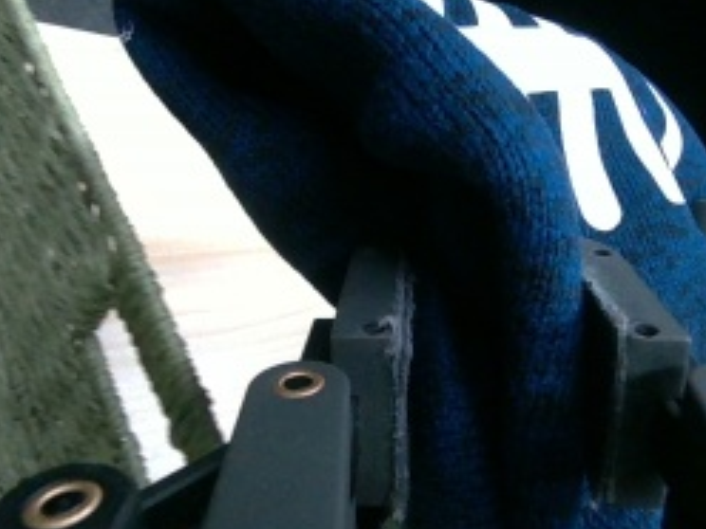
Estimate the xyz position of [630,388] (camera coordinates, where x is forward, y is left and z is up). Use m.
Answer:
(0.070, -0.033, -0.015)

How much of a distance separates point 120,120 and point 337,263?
0.352 m

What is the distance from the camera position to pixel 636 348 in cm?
6.9

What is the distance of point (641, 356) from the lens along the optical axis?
6.9cm

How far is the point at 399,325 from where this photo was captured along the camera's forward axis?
0.081 meters

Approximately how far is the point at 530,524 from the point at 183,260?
0.313 meters

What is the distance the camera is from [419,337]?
92 mm

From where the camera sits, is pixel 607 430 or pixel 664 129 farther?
pixel 664 129

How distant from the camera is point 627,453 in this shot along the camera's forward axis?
0.241ft

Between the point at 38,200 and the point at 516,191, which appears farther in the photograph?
the point at 38,200

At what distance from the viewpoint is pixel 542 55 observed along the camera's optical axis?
0.154m

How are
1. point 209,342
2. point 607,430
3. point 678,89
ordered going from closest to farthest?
point 607,430
point 209,342
point 678,89

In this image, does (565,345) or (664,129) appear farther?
(664,129)

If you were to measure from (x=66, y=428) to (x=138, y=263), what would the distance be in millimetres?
83

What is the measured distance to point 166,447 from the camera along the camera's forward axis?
11.55 inches

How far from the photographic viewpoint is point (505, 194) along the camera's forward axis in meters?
0.080

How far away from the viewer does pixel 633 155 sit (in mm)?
157

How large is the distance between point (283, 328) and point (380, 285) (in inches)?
11.61

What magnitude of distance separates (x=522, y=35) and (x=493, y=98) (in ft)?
0.280

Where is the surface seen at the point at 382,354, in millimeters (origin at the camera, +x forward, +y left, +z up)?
(75, -4, -11)

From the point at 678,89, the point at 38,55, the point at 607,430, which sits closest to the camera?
the point at 607,430

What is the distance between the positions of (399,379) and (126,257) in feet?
0.451

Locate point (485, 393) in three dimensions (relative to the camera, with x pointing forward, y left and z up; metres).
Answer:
(0.089, -0.019, -0.019)
